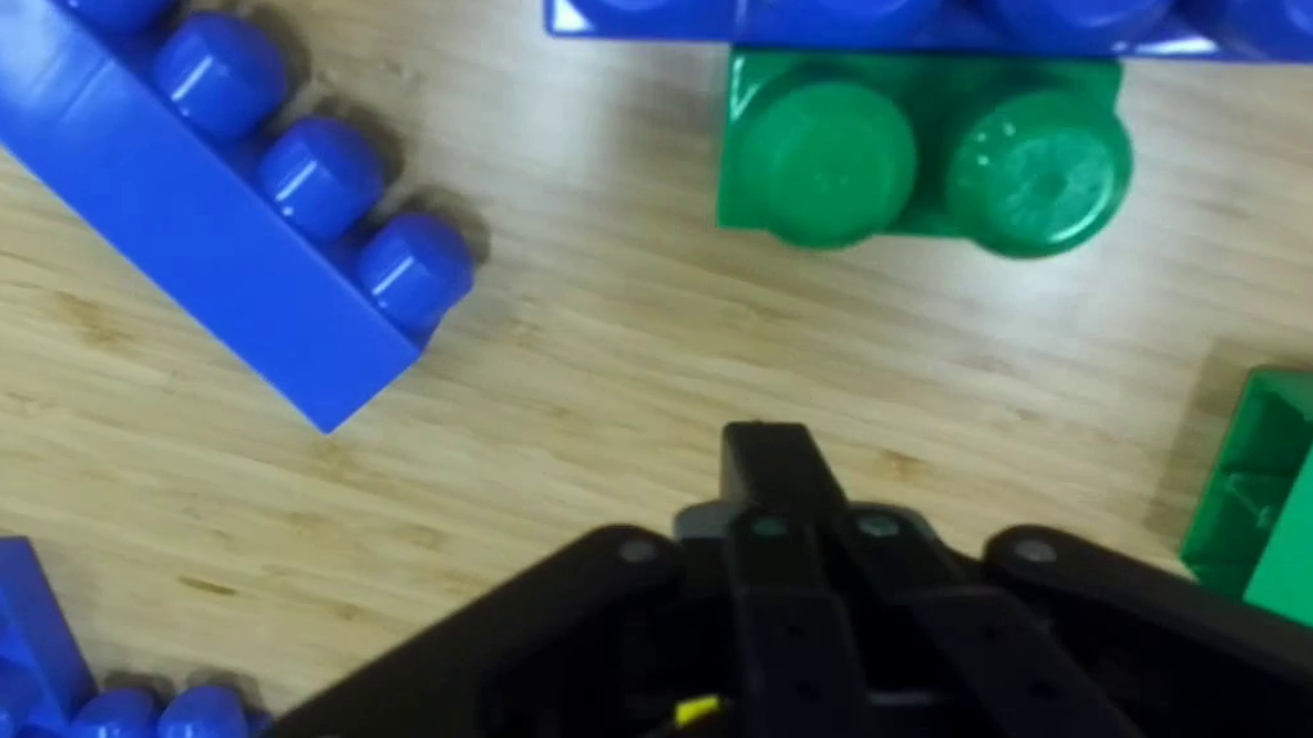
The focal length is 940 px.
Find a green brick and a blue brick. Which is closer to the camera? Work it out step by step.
Green brick: pixel (932, 145), depth: about 16.7 cm
Blue brick: pixel (126, 113), depth: about 21.4 cm
Depths: 16.7 < 21.4
Answer: green brick
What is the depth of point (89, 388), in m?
0.285
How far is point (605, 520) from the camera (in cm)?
29.0
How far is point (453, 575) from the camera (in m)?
0.305
